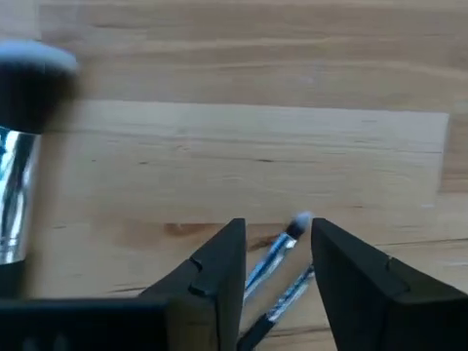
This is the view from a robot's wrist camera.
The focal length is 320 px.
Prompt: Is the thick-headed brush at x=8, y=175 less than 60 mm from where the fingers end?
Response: Nope.

